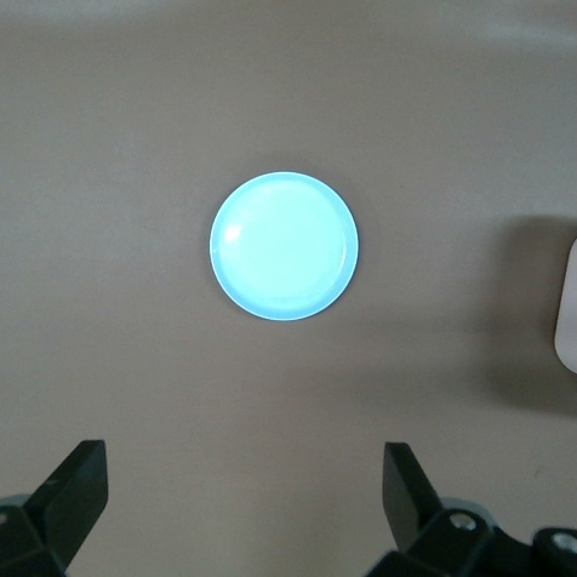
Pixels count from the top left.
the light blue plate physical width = 0.19 m
